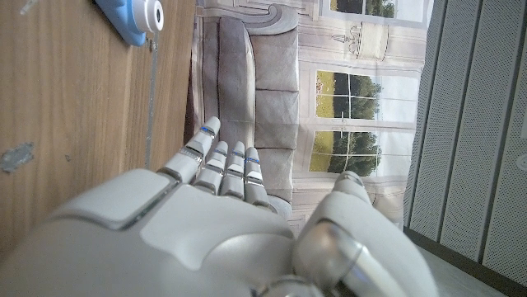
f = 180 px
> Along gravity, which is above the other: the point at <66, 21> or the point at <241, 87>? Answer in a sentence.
The point at <241, 87> is higher.
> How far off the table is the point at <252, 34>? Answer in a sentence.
It's 182 mm up.
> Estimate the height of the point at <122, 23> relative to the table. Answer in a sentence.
It's 18 mm up.
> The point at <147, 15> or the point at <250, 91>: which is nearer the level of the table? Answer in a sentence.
It's the point at <147, 15>.
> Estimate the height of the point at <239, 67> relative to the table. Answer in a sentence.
Its height is 155 mm.
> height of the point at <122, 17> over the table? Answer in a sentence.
It's 20 mm up.
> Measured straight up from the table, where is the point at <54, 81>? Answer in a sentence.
Its height is 0 mm.
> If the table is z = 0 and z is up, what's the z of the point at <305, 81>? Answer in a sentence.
It's 379 mm up.
